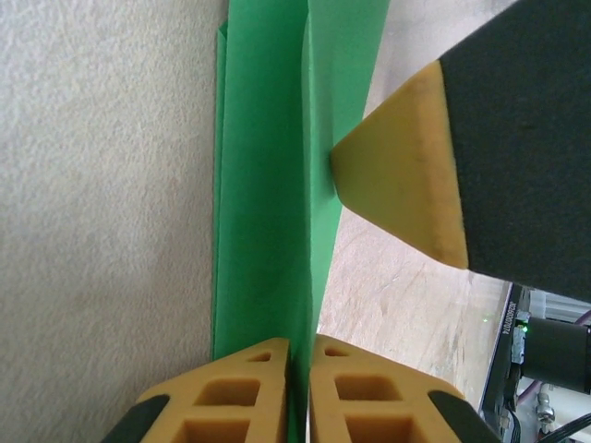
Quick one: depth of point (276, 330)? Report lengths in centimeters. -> 9.0cm
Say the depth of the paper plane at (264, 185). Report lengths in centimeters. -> 8.7cm
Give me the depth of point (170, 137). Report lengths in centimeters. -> 7.4cm
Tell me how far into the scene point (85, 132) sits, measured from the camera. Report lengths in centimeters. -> 6.2cm
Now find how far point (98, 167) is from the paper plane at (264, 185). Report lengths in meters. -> 0.036m
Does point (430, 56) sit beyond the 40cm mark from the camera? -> no
